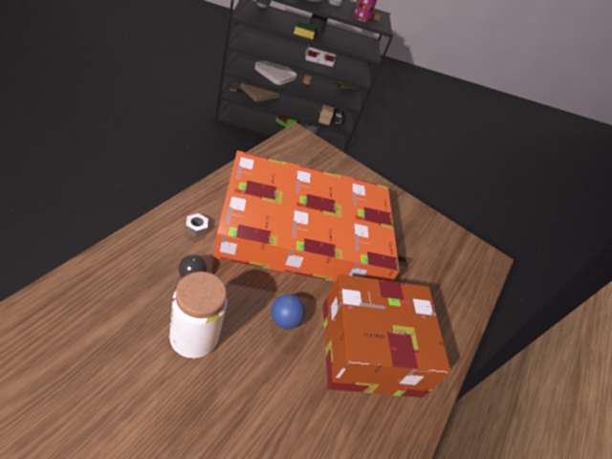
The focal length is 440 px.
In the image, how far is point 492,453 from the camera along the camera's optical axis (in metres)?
0.787

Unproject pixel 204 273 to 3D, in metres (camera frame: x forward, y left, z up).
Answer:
(0.521, 0.120, -0.053)

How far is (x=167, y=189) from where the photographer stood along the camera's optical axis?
186.9 cm

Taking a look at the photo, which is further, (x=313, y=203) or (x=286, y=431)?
(x=313, y=203)

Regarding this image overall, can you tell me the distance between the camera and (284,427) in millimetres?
536

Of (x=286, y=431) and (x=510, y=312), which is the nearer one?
(x=286, y=431)

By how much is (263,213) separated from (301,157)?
0.259 meters

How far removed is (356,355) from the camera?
0.535m

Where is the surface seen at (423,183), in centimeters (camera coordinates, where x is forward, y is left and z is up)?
(239.4, -63.6, 25.2)

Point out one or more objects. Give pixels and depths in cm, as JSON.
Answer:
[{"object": "ball", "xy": [288, 311], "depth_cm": 59.6}, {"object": "nut", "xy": [198, 221], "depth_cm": 71.0}, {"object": "box", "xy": [382, 338], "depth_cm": 56.2}]

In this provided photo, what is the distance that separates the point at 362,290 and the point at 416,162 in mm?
2044

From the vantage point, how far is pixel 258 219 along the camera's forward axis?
2.219 feet

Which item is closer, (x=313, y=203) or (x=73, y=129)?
(x=313, y=203)

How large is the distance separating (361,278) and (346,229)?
11.8cm

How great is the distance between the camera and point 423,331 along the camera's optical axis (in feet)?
1.921

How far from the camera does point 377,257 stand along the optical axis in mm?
688

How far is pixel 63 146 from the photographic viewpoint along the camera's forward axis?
73.92 inches

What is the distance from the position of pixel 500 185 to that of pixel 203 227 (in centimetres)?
230.7
